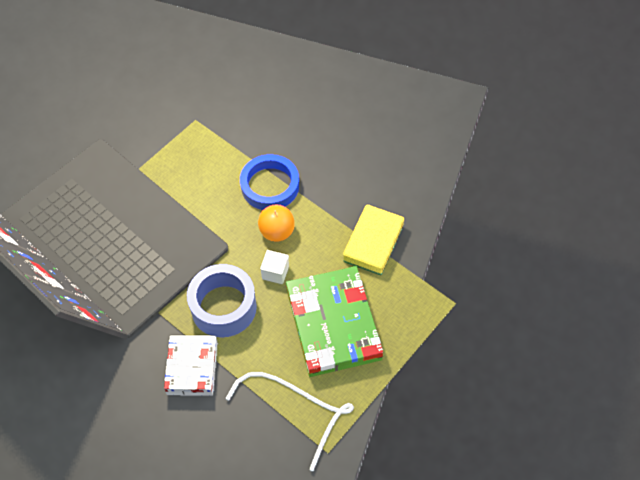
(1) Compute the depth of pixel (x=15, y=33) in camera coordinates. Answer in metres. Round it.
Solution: 1.7 m.
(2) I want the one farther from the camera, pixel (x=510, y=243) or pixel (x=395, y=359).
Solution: Pixel (x=510, y=243).
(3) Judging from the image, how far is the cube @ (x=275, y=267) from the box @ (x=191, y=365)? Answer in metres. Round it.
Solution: 0.2 m.
